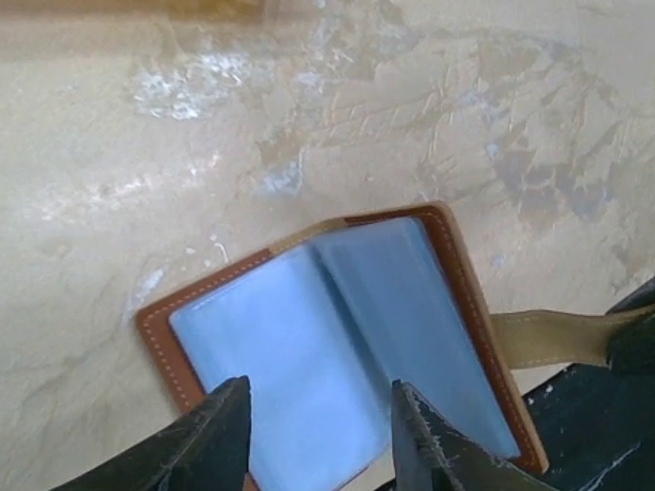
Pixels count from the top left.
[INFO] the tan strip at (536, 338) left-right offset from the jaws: 0.066 m to the right
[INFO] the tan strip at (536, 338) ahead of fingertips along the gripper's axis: 0.025 m
